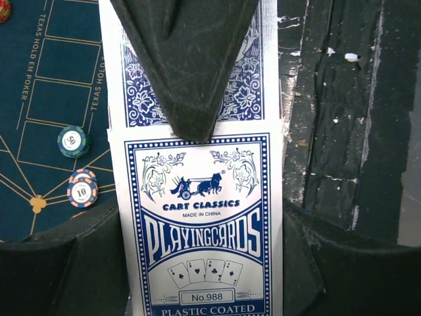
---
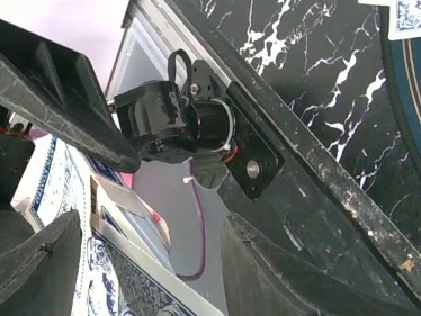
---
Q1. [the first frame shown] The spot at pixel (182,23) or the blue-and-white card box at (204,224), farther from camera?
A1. The blue-and-white card box at (204,224)

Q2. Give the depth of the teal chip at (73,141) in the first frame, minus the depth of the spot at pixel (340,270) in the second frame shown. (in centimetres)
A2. -11 cm

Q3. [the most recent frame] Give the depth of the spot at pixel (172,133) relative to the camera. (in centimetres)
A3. 46 cm

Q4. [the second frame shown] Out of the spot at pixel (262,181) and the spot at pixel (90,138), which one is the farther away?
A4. The spot at pixel (262,181)

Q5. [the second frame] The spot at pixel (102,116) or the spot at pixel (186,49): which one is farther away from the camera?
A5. The spot at pixel (186,49)

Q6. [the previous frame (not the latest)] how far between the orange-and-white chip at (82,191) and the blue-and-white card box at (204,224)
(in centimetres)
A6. 29 cm

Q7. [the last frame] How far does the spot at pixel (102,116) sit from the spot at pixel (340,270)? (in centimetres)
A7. 34 cm

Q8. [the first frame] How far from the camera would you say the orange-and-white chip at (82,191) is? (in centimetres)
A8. 34 cm

